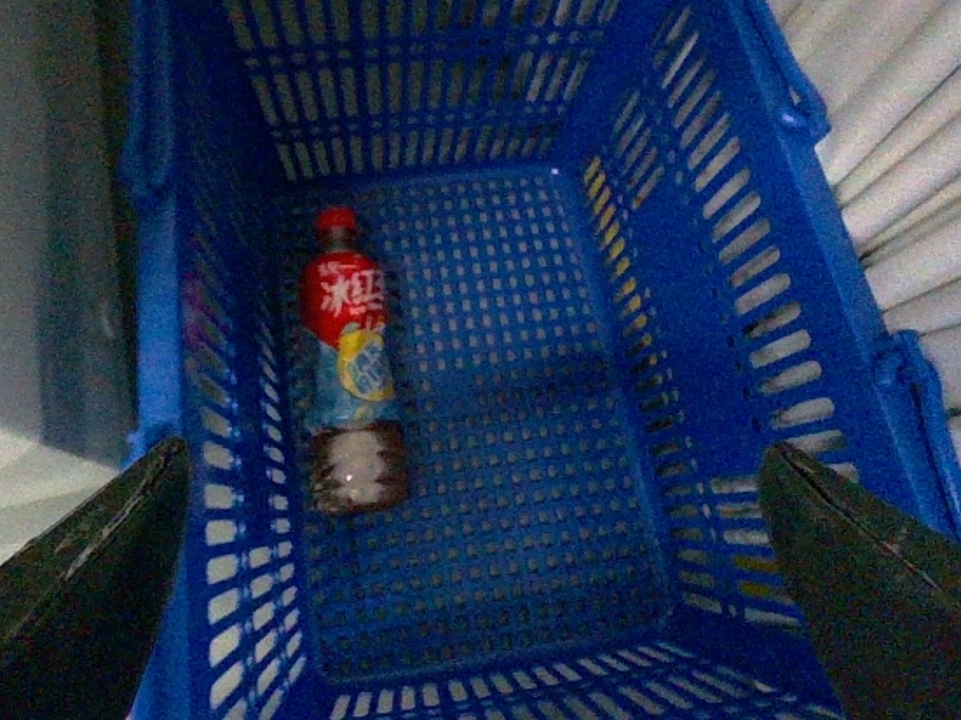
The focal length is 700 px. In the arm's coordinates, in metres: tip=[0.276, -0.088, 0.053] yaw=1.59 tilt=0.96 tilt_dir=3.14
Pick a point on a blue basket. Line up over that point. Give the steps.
Blue basket: at (691, 321)
Spot straight below the gripper: (394, 594)
Offset right in the picture ≈ 0.185 m
Offset up in the picture ≈ 0.161 m
Picture right, in the arm's axes = (cos(yaw), sin(yaw)) = (cos(1.59), sin(1.59)) = (-0.019, 1.000)
Picture up, in the arm's axes = (-sin(yaw), cos(yaw)) = (-1.000, -0.019)
Move = offset right × picture right + offset up × picture up = 0.185 × (-0.019, 1.000) + 0.161 × (-1.000, -0.019) = (-0.165, 0.182) m
Target = tip + move = (0.276, -0.088) + (-0.165, 0.182) = (0.111, 0.094) m
Length of the move = √((-0.165)² + 0.182²) = 0.246 m
Lined up already (within 0.02 m)? 0.246 ≥ 0.02, so no
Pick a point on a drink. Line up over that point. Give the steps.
Drink: at (346, 365)
Spot straight below the gripper: (394, 594)
Offset right in the picture ≈ -0.038 m
Offset up in the picture ≈ 0.144 m
Picture right, in the arm's axes = (cos(yaw), sin(yaw)) = (cos(1.59), sin(1.59)) = (-0.019, 1.000)
Picture up, in the arm's axes = (-sin(yaw), cos(yaw)) = (-1.000, -0.019)
Move = offset right × picture right + offset up × picture up = -0.038 × (-0.019, 1.000) + 0.144 × (-1.000, -0.019) = (-0.143, -0.041) m
Target = tip + move = (0.276, -0.088) + (-0.143, -0.041) = (0.133, -0.129) m
Length of the move = √((-0.143)² + (-0.041)²) = 0.149 m
Lined up already (within 0.02 m)? 0.149 ≥ 0.02, so no
